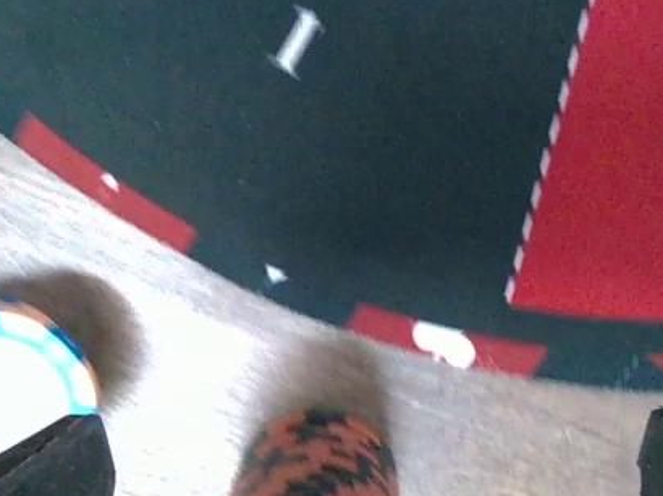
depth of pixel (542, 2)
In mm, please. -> 131 millimetres
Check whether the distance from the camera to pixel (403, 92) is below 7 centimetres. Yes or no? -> No
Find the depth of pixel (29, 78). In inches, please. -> 5.5 inches
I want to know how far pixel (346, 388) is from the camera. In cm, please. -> 15.6 centimetres
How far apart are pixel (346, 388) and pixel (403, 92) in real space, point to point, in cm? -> 7.2 centimetres
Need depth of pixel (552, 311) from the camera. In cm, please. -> 14.6 centimetres
